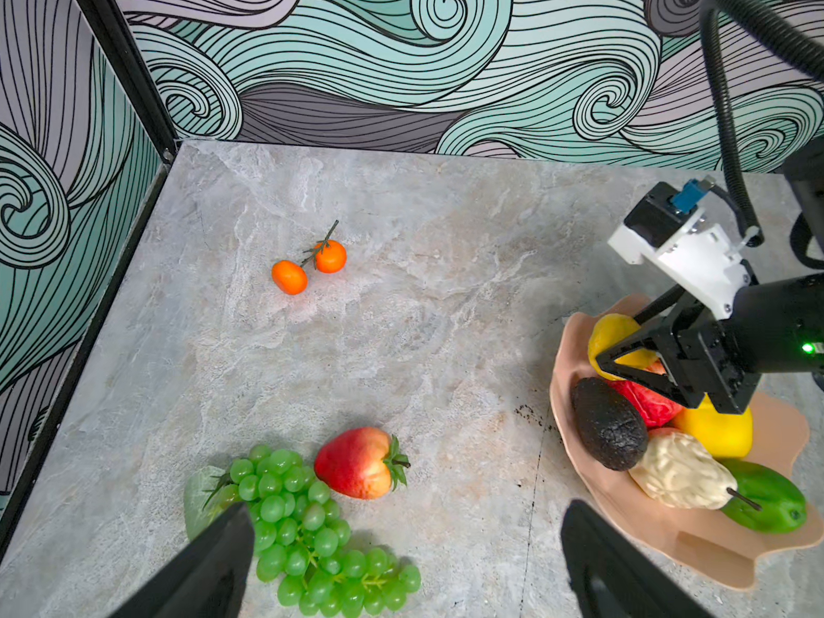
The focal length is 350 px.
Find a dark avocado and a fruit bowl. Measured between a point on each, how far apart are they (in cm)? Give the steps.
Dark avocado: at (610, 423), depth ≈ 31.6 cm
Fruit bowl: at (698, 536), depth ≈ 31.2 cm
Offset across the image ≈ 12.0 cm
Depth offset = 31.6 - 31.2 = 0.4 cm
Straight-line distance = sqrt(offset across the image^2 + depth offset^2) = sqrt(12.0^2 + 0.4^2) = 12.0 cm
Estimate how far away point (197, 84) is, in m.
0.527
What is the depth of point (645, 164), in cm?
66.7
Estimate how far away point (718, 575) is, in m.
0.273
